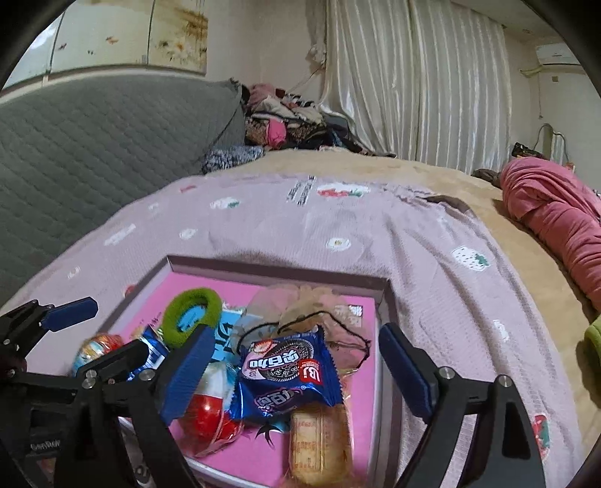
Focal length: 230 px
Figure out whether the surface at [121, 232] or the blue biscuit packets at pixel [289, 375] is nearer the camera.
Answer:
The blue biscuit packets at pixel [289, 375]
How far is the surface at [483, 160] from where the picture was taken in m?
Answer:
1.790 m
How far would I have to move to get from the surface at [329, 239] to the blue biscuit packets at pixel [289, 375] in a straight line in m?
Answer:
0.253 m
which of the surface at [207, 116] and the surface at [329, 239] does the camera see from farther away
Answer:
The surface at [207, 116]
How far away from the viewer does the surface at [307, 434] sit in m?
Answer:
0.114 m
So is the surface at [200, 361] further from the camera than 0.05 m, would you say?
Answer:
Yep
I'd like the distance from the camera to the surface at [465, 230]. Use m.
Answer:
0.380 m
